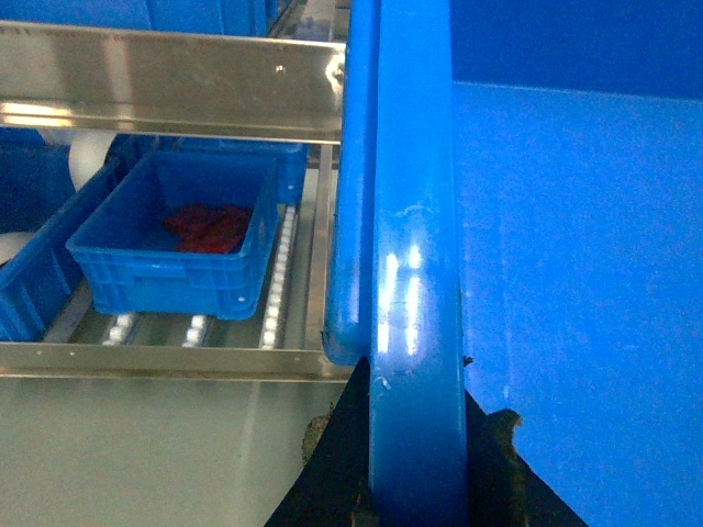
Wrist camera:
Answer this for the image: the point at [680, 121] closer to the camera than the point at [93, 40]?
yes
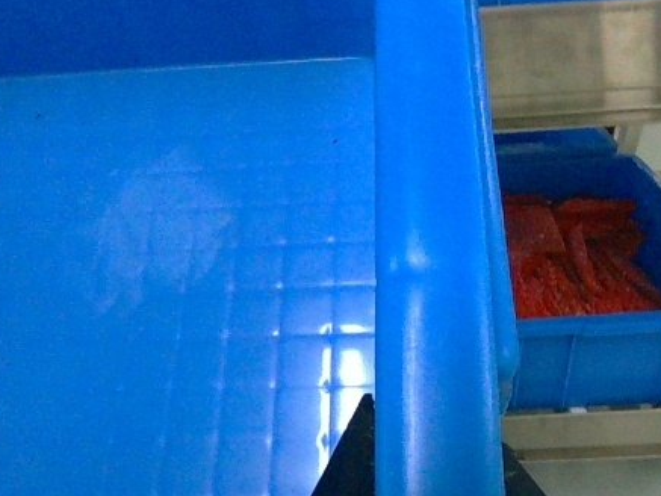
Answer this for the image: the point at [297, 77] closer to the camera than the point at [344, 334]?
no
